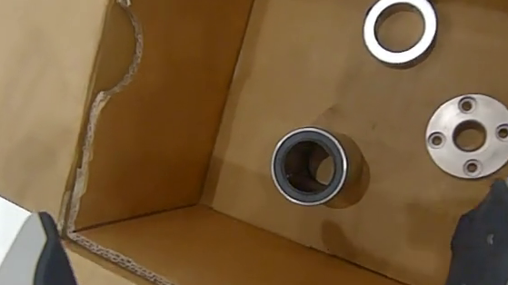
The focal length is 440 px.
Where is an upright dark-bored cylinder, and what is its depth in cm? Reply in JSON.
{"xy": [307, 168], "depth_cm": 31.3}
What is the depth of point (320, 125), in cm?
34.8
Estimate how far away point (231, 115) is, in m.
0.377
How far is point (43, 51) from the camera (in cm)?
25.2
